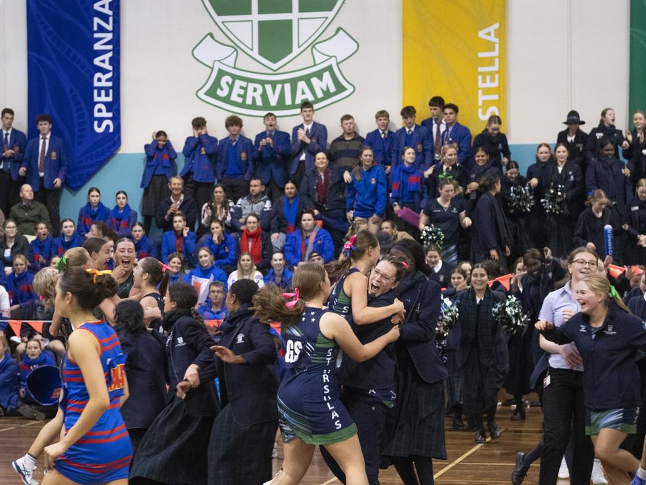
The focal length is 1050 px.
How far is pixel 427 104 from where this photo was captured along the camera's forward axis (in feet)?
58.1

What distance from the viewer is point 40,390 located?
34.0ft

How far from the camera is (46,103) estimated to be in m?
19.1

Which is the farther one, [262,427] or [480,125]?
[480,125]

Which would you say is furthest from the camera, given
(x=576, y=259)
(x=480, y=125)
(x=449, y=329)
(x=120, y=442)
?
(x=480, y=125)

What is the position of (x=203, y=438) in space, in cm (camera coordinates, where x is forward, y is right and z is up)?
(687, -78, -128)

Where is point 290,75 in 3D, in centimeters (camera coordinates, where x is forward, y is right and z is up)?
(1862, -58, 296)

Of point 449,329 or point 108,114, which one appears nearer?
point 449,329

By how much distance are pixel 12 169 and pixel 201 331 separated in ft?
41.9

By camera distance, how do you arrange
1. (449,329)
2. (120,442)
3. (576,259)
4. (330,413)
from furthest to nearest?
(449,329) > (576,259) > (330,413) > (120,442)

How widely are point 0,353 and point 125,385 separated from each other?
9.26 metres

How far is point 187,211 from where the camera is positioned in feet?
57.4

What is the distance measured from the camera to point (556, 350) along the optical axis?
6806 millimetres

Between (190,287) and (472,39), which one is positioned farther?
(472,39)

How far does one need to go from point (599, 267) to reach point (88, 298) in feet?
12.2

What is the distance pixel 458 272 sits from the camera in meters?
11.4

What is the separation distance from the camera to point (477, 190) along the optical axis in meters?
15.4

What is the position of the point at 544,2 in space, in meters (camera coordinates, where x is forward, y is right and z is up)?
(17.39, 3.63, 3.93)

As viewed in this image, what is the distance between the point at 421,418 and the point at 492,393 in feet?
15.3

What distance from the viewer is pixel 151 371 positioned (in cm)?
697

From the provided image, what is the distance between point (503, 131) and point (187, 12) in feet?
19.9

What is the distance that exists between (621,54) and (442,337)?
9.07 m

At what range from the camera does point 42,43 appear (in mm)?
19162
